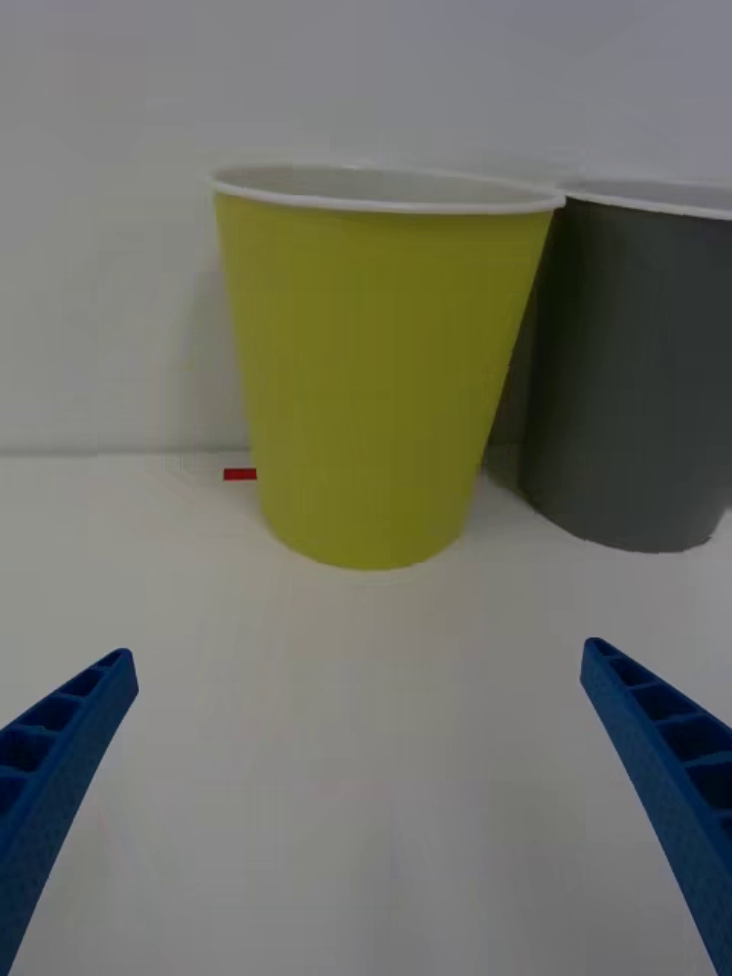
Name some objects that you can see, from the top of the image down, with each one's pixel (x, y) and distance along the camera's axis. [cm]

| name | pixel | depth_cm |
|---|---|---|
| yellow paper cup | [377, 314] | 30.1 |
| dark gray paper cup | [627, 446] | 39.6 |

